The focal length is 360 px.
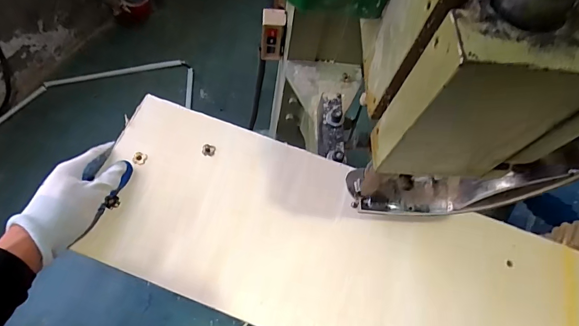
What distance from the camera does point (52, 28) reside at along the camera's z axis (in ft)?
5.11

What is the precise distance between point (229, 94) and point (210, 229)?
1.37 metres

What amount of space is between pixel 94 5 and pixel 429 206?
1869 millimetres

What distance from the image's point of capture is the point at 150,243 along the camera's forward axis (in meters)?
0.40

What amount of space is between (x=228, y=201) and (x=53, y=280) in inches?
45.66

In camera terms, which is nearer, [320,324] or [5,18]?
[320,324]

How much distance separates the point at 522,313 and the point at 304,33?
56.2 centimetres

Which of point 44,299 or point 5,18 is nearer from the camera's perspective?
point 44,299

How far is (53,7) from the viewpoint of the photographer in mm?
1527

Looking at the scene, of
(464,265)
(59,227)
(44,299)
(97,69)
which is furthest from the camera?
(97,69)

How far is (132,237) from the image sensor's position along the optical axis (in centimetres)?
40.0

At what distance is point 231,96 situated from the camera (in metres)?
1.71

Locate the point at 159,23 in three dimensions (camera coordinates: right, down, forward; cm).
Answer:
(-64.9, -69.1, 174.8)

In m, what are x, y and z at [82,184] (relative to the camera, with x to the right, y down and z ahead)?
(-0.230, 0.024, 0.383)

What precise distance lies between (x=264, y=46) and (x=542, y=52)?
27.23 inches

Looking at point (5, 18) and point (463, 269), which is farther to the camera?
point (5, 18)

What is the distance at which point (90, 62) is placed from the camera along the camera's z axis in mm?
1679

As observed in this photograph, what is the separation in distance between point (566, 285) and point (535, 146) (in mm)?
319

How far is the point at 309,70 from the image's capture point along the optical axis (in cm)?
74.5

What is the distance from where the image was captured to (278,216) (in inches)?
17.30

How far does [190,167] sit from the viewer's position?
0.45 m

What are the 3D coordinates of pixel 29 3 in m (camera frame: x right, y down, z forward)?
(-1.077, -0.660, 1.428)

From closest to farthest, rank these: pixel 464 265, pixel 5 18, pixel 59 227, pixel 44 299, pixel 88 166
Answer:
pixel 59 227, pixel 88 166, pixel 464 265, pixel 44 299, pixel 5 18
